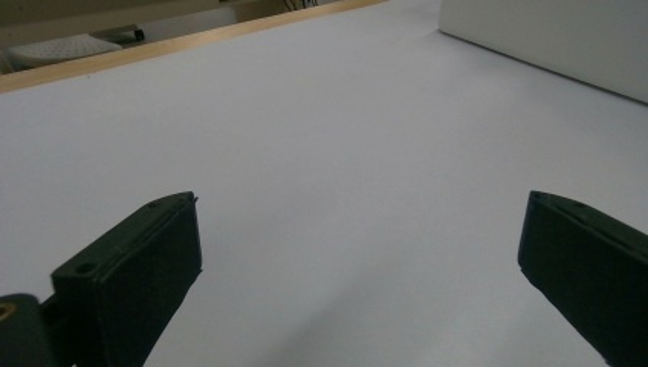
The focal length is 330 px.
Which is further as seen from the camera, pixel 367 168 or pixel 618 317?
pixel 367 168

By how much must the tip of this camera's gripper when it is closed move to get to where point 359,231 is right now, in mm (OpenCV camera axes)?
(11, 20, 78)

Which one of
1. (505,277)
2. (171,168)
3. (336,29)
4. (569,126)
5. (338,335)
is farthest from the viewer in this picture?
(336,29)

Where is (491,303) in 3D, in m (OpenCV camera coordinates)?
(0.082, 0.059, 0.162)

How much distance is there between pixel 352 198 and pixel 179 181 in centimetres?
11.3

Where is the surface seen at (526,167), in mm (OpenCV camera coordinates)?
(147, -12, 240)

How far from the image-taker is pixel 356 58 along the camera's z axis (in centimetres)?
36.3

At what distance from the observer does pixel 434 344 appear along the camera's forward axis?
146 mm

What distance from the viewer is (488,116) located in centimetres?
28.7

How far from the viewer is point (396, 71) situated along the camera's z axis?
0.346 metres

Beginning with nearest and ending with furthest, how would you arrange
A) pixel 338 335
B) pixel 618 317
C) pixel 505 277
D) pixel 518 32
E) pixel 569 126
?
pixel 618 317 → pixel 338 335 → pixel 505 277 → pixel 569 126 → pixel 518 32

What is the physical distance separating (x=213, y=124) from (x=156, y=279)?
8.30 inches

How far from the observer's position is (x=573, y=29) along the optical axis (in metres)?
0.321

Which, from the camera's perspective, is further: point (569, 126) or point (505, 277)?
point (569, 126)

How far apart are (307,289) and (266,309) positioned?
2.2 cm

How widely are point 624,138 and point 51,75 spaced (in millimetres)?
542

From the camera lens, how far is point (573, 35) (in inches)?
12.72

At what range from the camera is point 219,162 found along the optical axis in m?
0.230

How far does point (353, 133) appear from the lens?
261mm

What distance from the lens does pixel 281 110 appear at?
28.2cm

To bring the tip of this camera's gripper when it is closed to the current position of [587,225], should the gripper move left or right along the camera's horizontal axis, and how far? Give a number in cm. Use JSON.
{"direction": "right", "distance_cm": 4.9}

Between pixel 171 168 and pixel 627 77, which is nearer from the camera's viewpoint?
pixel 171 168

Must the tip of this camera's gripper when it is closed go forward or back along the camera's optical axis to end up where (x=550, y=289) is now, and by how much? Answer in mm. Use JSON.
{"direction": "back", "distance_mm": 30}

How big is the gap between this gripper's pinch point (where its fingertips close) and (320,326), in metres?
0.069

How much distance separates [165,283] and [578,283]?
0.093 m

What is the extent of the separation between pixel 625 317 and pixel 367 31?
424 millimetres

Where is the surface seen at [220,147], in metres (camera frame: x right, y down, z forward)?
(-0.076, -0.027, 0.243)
